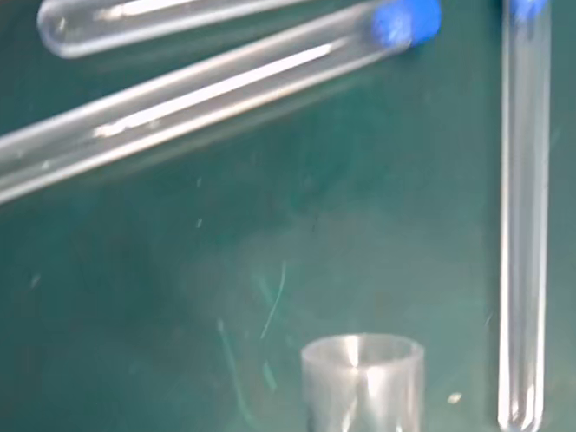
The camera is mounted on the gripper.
**Question:** Please report the distance between the lens and the point at column 159, row 201. Measure in meters. Just the number.
**Answer:** 0.190

**Question:** Roughly how far is the point at column 62, row 111 from the point at column 159, row 201 in the actual scene in meters? Just the number.
**Answer:** 0.036

**Question:** The point at column 439, row 348 closer than 0.11 meters to the lens? Yes or no?
**Answer:** No

**Question:** Measure how far the point at column 232, row 377 and the point at column 439, row 348 are from each other. Measure in meters. Just the number.
**Answer:** 0.070

**Question:** Tell me how far into the scene the point at column 62, row 111 sits, measured from the camera. Measure in meters. Just the number.
**Answer:** 0.191

